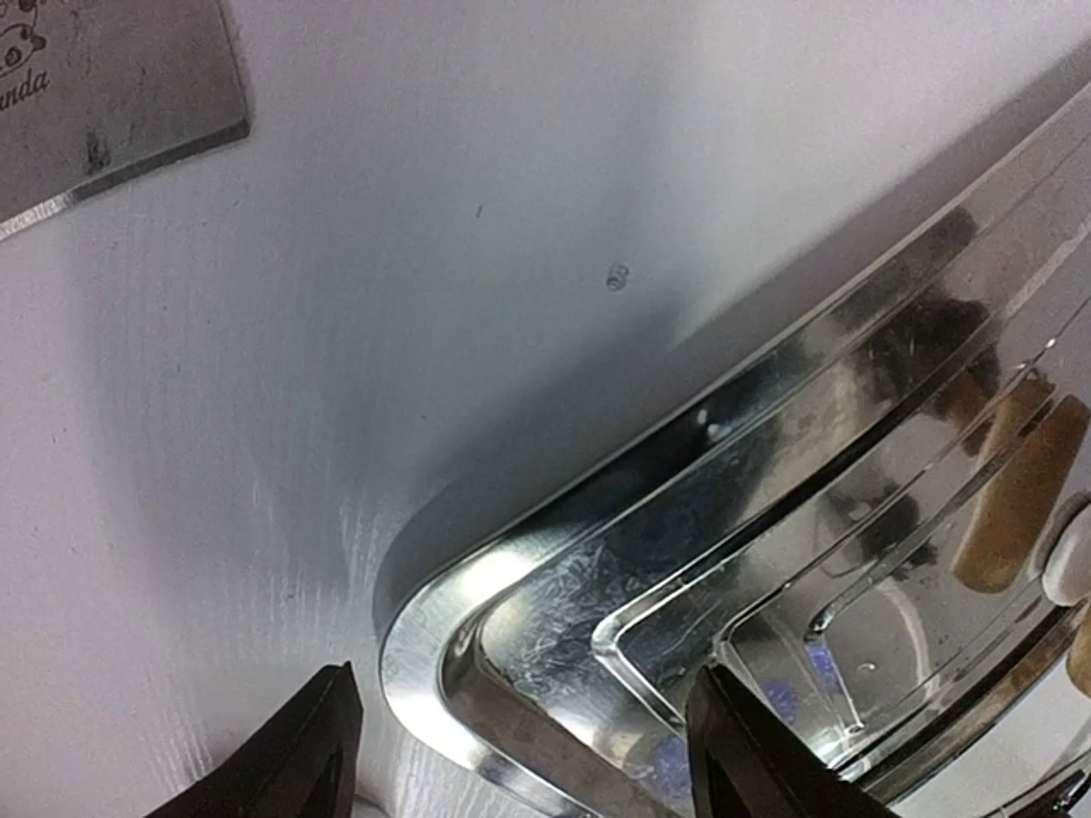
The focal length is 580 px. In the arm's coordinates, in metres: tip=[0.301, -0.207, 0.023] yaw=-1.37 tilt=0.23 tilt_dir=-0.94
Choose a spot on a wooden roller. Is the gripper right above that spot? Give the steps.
Wooden roller: at (1016, 501)
Spot straight below the gripper: (507, 603)
Error right in the image ≈ 0.167 m
Error up in the image ≈ 0.001 m
Image right, in the arm's axes = (cos(yaw), sin(yaw)) = (cos(-1.37), sin(-1.37)) = (0.199, -0.980)
Image up, in the arm's axes = (-sin(yaw), cos(yaw)) = (0.980, 0.199)
Move = error right * image right + error up * image up = 0.167 * (0.199, -0.980) + 0.001 * (0.980, 0.199) = (0.034, -0.163) m
New position = tip + move = (0.301, -0.207) + (0.034, -0.163) = (0.335, -0.370) m
Distance to move = sqrt(0.034^2 + (-0.163)^2) = 0.167 m
Lined up (within 0.02 m)? 0.167 >= 0.02, so no
